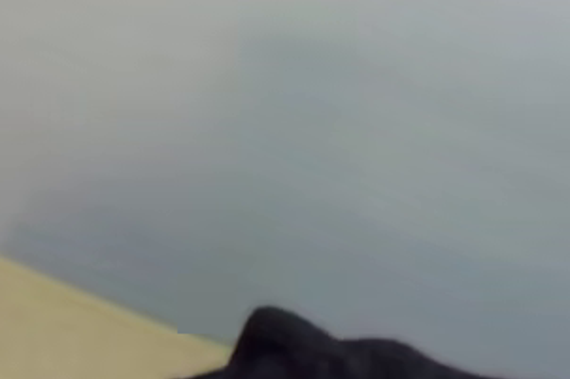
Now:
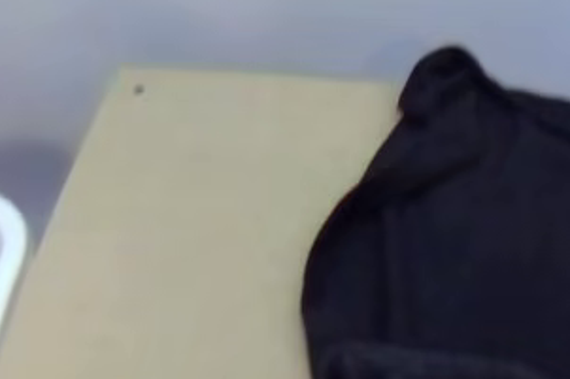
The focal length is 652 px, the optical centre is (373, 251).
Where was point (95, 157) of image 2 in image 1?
out of view
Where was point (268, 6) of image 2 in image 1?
[199, 203]
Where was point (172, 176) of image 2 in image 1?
out of view
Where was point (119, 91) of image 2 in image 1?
out of view
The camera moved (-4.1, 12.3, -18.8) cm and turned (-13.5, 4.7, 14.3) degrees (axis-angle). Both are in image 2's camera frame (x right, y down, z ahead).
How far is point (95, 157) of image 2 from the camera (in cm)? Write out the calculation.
Match in image 1: out of view, so can't triangulate
Depth by eye ~ 39.2 cm
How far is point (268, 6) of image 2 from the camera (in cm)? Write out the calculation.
Match in image 1: (199, 203)
Lens distortion: too large to triangulate
Depth by eye ~ 48.3 cm
